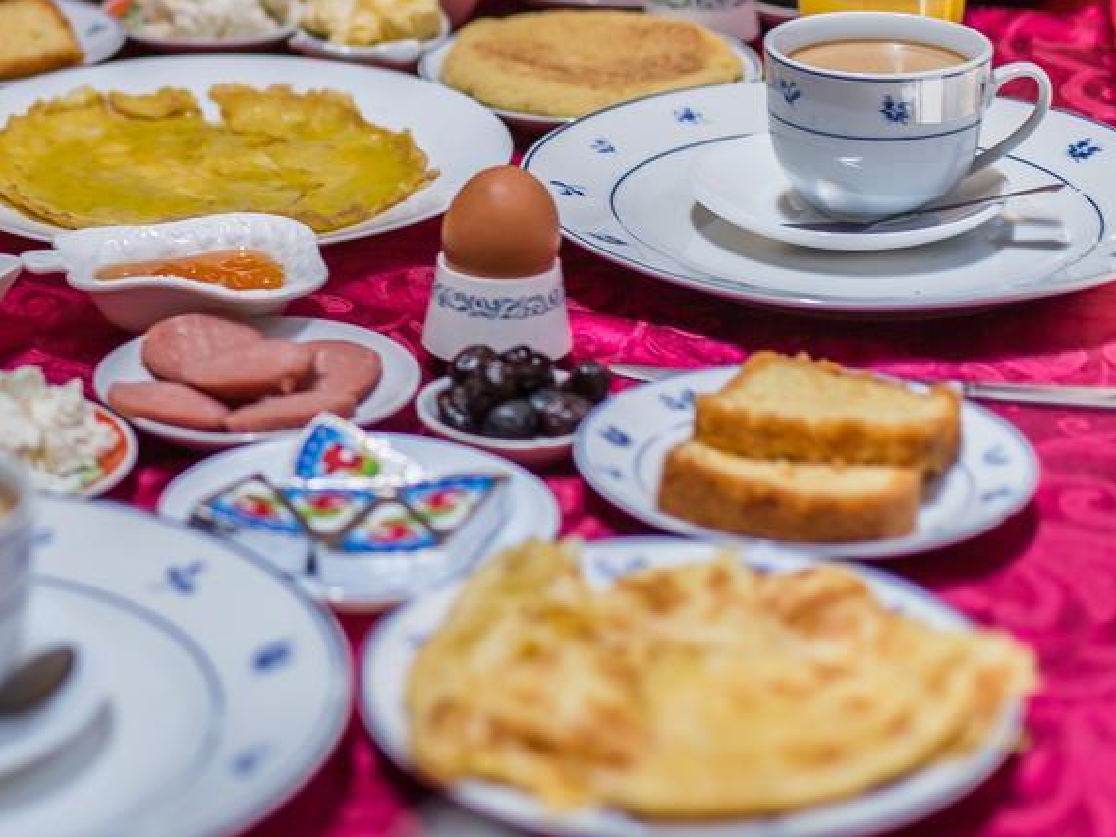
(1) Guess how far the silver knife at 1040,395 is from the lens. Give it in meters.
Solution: 1.38 meters
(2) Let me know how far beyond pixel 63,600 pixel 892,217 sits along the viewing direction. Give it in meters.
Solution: 0.28 meters
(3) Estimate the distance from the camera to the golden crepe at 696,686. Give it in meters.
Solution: 1.21 meters
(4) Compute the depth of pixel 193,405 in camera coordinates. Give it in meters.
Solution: 1.39 meters
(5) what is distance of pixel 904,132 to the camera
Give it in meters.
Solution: 1.50 meters
